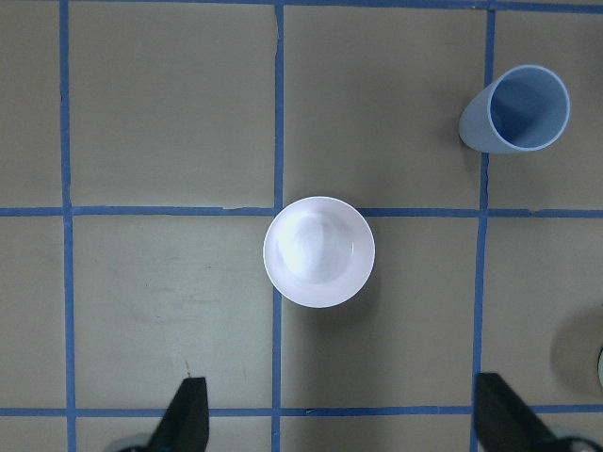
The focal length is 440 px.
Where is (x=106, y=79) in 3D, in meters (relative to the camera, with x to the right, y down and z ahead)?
(-0.222, -0.163, 0.487)

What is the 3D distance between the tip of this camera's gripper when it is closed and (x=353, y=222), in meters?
0.339

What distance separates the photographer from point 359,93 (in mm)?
498

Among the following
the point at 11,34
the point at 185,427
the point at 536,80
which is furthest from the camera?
the point at 11,34

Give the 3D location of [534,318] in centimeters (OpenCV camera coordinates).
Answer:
(27.5, 11.2, 52.2)

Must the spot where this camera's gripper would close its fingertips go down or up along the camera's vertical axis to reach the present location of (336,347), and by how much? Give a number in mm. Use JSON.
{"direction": "down", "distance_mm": 87}

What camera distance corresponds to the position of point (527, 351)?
1.721 ft

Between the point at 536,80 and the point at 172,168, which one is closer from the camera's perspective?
the point at 536,80

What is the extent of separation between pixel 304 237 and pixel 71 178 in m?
0.273

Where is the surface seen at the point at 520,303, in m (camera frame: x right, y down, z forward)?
(0.257, 0.094, 0.520)

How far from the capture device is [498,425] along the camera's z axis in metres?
0.127

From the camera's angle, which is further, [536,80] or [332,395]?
[332,395]

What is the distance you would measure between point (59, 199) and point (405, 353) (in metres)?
0.438

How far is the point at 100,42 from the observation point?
48.4cm

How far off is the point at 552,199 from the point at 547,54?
0.168m

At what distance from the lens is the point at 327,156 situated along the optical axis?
19.73 inches

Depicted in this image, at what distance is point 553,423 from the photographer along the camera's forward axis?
532 mm

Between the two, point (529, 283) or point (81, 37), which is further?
point (529, 283)

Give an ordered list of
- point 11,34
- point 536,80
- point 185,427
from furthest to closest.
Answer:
1. point 11,34
2. point 536,80
3. point 185,427

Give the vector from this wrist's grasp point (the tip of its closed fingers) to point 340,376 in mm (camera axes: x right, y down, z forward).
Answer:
(30, 121, 358)

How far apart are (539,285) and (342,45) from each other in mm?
365

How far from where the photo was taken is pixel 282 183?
1.645 ft

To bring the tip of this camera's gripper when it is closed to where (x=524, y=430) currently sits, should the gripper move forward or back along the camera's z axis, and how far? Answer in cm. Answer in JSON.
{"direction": "back", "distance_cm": 4.9}

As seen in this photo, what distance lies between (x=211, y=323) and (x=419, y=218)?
272mm

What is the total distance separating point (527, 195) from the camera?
1.680 feet

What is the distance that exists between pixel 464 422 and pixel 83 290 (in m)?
0.478

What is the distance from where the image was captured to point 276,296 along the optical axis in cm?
50.9
